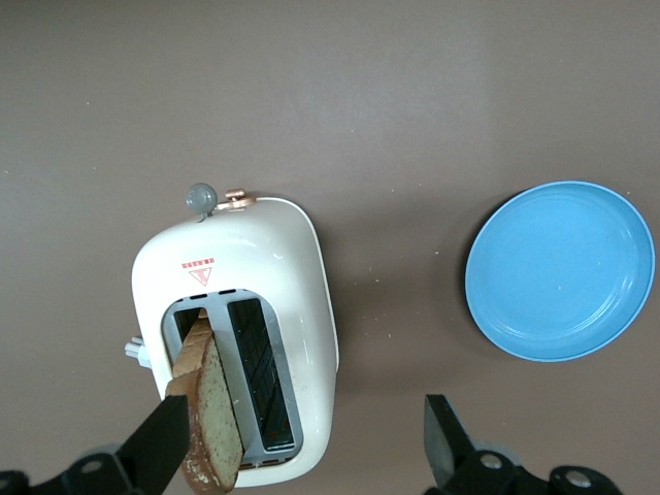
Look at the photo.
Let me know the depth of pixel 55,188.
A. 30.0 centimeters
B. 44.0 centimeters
B.
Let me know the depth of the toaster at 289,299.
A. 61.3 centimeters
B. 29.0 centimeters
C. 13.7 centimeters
B.
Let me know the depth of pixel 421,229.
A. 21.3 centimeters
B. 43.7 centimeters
B.
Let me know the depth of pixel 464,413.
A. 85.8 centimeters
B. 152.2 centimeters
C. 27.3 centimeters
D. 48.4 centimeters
D.
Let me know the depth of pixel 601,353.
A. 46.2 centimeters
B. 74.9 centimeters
A.
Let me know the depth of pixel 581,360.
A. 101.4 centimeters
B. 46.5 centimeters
B.
